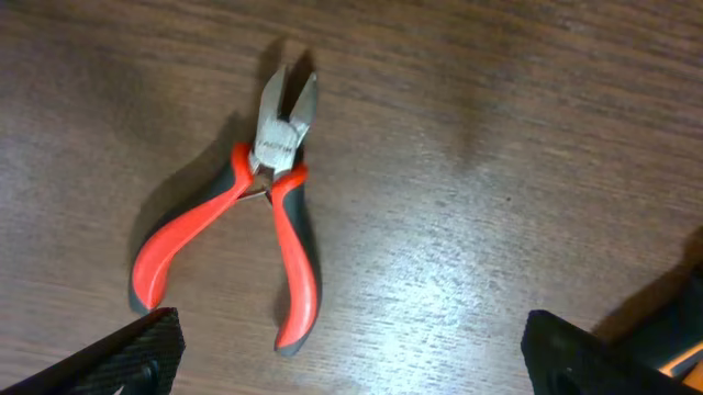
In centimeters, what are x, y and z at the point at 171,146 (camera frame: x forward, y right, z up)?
(11.7, -5.8, 1.6)

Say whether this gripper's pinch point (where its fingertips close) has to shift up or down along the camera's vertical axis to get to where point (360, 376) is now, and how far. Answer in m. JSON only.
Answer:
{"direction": "down", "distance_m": 0.050}

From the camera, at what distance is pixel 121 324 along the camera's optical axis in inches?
6.09

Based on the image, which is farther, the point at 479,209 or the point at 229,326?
the point at 229,326

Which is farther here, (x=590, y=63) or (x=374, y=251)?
(x=374, y=251)

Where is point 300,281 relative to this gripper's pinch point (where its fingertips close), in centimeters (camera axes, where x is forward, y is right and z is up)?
(3.0, -1.7, 0.5)

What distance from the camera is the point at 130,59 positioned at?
0.345ft

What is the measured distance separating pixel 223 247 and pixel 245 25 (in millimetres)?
78

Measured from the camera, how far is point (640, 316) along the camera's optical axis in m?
0.15

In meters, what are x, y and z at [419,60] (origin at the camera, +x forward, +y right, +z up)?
(0.104, 0.021, 0.040)

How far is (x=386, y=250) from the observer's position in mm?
134

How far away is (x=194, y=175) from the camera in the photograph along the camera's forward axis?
0.12m

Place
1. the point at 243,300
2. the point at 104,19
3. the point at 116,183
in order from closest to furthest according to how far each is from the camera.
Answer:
the point at 104,19, the point at 116,183, the point at 243,300

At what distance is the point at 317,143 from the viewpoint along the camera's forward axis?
11.5 cm

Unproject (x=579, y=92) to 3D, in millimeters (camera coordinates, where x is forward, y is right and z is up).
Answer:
(107, 70, 31)

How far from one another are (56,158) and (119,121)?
2.9 centimetres

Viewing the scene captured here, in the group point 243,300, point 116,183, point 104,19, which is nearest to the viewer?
point 104,19

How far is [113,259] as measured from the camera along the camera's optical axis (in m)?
0.14

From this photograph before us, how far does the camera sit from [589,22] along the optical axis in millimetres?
98

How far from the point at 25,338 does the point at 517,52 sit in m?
0.23

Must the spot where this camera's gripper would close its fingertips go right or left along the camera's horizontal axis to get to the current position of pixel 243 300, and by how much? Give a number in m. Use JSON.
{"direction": "left", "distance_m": 0.043}

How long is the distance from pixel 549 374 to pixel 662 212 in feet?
0.28

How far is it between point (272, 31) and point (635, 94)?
0.359 ft

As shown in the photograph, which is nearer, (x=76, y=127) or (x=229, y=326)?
(x=76, y=127)

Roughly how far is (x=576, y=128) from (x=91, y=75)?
0.495 feet

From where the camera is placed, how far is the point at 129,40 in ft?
0.34

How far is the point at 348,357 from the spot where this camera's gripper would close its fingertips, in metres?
0.08
